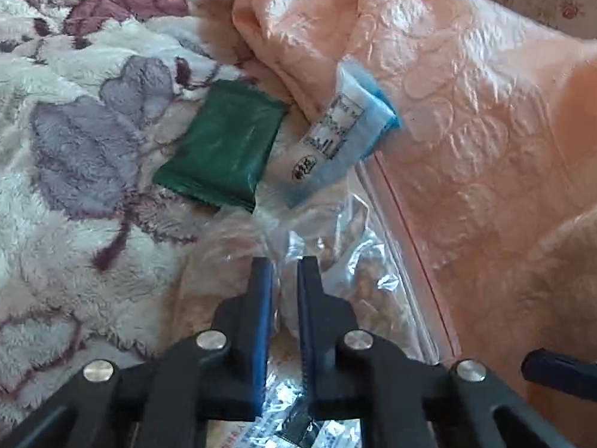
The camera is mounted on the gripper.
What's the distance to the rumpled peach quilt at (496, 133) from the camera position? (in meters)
0.169 m.
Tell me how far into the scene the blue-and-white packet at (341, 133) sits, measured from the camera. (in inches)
7.2 in.
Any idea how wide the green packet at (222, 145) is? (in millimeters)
49 mm.
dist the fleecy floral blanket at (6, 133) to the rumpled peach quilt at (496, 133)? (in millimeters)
265 mm.
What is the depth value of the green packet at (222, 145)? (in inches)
7.9 in.
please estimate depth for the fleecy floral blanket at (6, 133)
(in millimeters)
159 mm.
